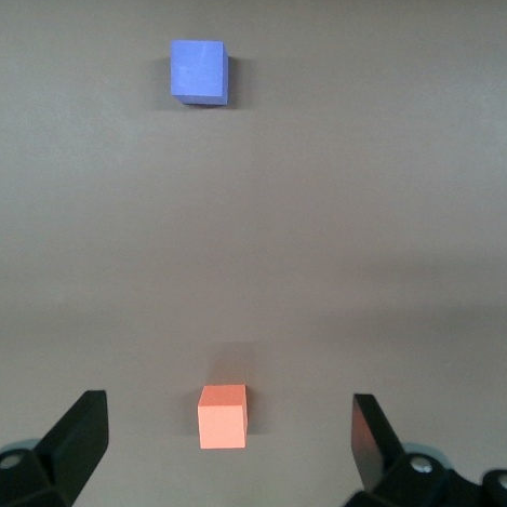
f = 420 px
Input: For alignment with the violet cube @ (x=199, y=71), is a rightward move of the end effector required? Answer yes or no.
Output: no
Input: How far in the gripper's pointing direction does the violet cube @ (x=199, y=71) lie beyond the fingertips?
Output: 34.2 centimetres in the pointing direction.
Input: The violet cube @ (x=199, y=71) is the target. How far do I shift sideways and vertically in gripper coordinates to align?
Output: It's 5.7 centimetres to the left and 22.5 centimetres up in the gripper's frame.
